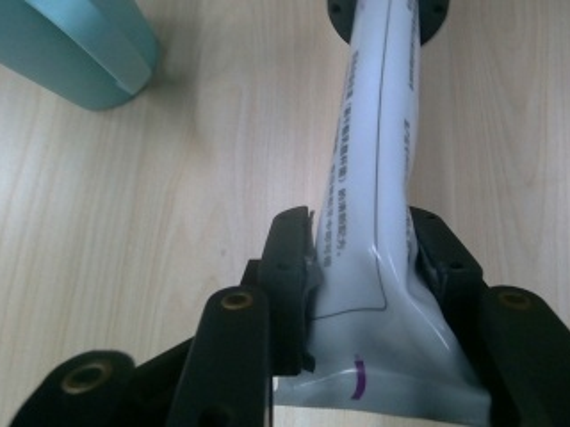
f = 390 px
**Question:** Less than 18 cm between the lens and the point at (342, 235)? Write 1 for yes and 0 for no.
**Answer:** 1

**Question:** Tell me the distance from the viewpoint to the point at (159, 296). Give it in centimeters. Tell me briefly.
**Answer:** The camera is separated from the point at (159, 296) by 21.8 cm.

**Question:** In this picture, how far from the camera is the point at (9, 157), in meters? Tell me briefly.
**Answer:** From the lens, the point at (9, 157) is about 0.258 m away.

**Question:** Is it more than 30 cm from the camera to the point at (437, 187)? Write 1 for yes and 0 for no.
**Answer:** 0

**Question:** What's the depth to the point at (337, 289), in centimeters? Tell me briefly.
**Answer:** The camera is separated from the point at (337, 289) by 7.9 cm.

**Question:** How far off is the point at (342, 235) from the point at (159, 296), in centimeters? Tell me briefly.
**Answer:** distance from the point at (159, 296) to the point at (342, 235) is roughly 16.5 cm

